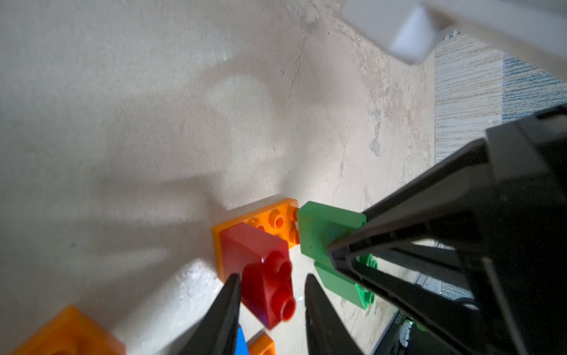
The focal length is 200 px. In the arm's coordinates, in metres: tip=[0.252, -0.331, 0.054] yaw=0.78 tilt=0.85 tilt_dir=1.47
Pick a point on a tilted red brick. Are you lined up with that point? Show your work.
Tilted red brick: at (255, 245)
Spot straight below the gripper: (274, 284)
Error right in the image ≈ -0.011 m
Error up in the image ≈ 0.020 m
Image right, in the arm's axes = (cos(yaw), sin(yaw)) = (cos(0.78), sin(0.78)) = (0.711, 0.703)
Image up, in the arm's axes = (-sin(yaw), cos(yaw)) = (-0.703, 0.711)
Move = error right · image right + error up · image up = -0.011 · (0.711, 0.703) + 0.020 · (-0.703, 0.711) = (-0.022, 0.006) m
New position = tip + move = (0.252, -0.331) + (-0.022, 0.006) = (0.230, -0.325) m
Length of the move = √((-0.022)² + 0.006²) = 0.023 m
Lined up (within 0.02 m)? 0.023 ≥ 0.02, so no
